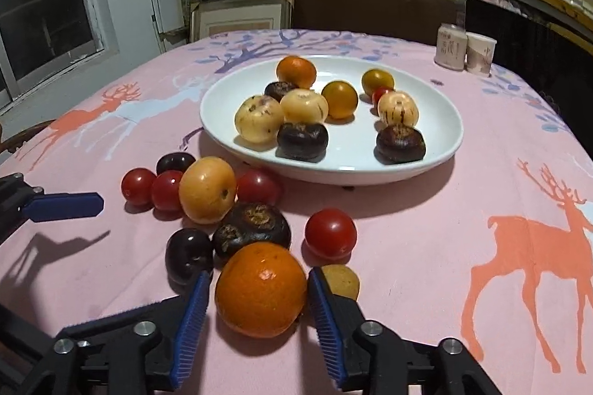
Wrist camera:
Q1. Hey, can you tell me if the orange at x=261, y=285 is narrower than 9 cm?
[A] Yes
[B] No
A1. A

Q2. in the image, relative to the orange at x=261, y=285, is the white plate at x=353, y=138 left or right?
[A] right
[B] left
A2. A

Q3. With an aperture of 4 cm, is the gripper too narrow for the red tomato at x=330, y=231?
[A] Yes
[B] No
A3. B

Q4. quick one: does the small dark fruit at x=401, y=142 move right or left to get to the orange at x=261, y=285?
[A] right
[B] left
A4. B

